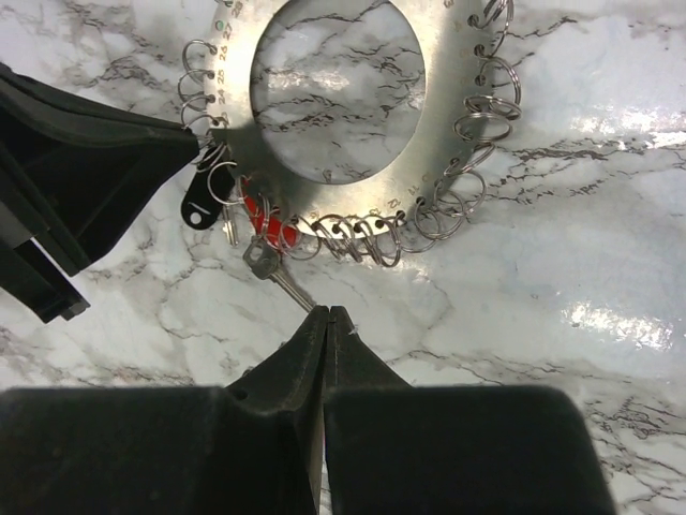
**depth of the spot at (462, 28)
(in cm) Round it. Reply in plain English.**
Seen from the camera, the spot at (462, 28) lies at a depth of 17 cm.

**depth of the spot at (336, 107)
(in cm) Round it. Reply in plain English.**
Seen from the camera, the spot at (336, 107) lies at a depth of 20 cm.

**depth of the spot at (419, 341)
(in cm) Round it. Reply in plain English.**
Seen from the camera, the spot at (419, 341) lies at a depth of 21 cm.

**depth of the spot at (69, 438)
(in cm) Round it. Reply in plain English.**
Seen from the camera, the spot at (69, 438) lies at a depth of 3 cm.

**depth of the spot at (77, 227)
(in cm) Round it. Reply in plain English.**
Seen from the camera, the spot at (77, 227) lies at a depth of 16 cm.

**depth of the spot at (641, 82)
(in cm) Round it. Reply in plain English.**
Seen from the camera, the spot at (641, 82) lies at a depth of 15 cm.

